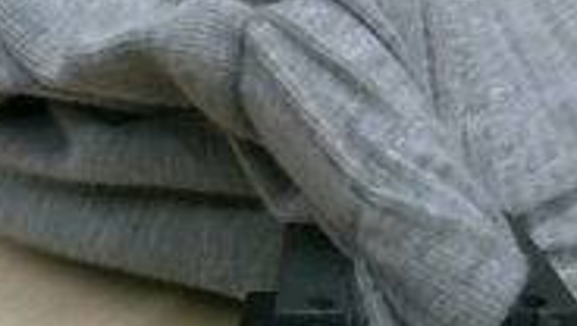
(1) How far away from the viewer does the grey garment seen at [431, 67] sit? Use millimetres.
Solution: 106
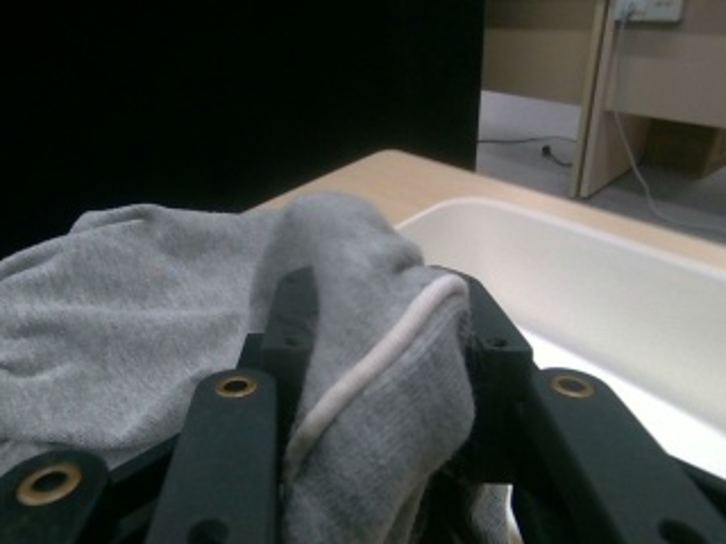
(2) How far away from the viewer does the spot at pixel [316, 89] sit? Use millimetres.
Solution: 1257
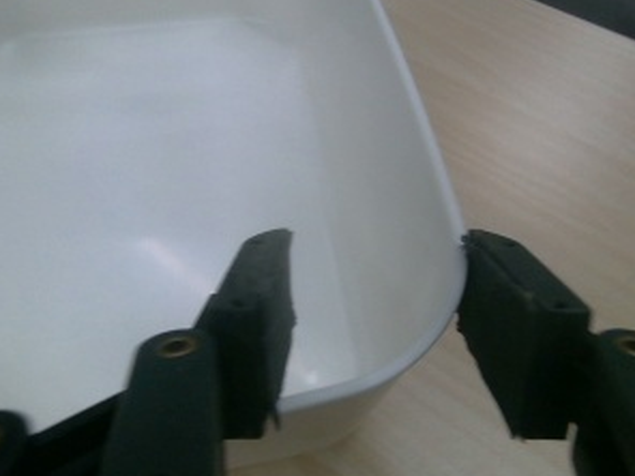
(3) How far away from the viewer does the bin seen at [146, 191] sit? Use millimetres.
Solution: 226
